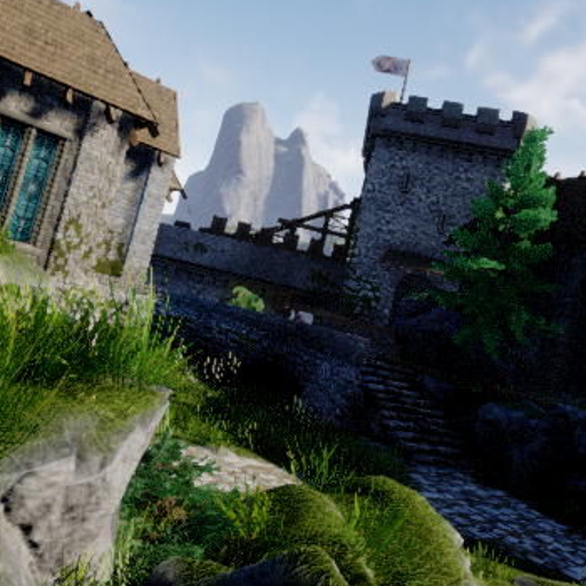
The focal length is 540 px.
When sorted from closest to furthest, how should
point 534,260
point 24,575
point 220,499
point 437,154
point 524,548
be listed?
point 24,575
point 220,499
point 524,548
point 534,260
point 437,154

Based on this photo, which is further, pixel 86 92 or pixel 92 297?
pixel 92 297

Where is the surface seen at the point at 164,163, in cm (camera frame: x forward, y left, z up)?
(2091, 521, 531)

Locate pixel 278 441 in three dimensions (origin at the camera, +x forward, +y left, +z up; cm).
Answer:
(1131, 33, -297)

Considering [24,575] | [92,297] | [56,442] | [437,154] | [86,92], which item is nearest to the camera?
[24,575]

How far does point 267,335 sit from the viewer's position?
61.1 ft

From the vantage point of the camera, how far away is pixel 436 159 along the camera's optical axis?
130 feet

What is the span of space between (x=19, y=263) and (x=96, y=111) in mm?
8166

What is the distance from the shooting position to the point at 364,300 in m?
39.5

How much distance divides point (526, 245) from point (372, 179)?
859 inches

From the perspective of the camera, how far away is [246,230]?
1688 inches

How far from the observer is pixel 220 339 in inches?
735

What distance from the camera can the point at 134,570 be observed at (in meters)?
4.37

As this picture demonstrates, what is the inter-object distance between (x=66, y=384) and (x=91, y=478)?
901 millimetres

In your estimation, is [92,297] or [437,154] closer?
[92,297]

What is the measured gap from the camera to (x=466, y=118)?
39192 mm

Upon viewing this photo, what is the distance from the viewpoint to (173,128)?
21.5 m

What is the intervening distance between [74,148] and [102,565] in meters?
14.7

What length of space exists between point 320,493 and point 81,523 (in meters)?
3.60

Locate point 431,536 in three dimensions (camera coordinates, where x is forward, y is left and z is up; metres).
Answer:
(5.65, -1.34, -2.37)

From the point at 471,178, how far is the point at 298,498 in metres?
37.5

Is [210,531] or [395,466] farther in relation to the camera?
[395,466]

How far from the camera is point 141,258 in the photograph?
820 inches
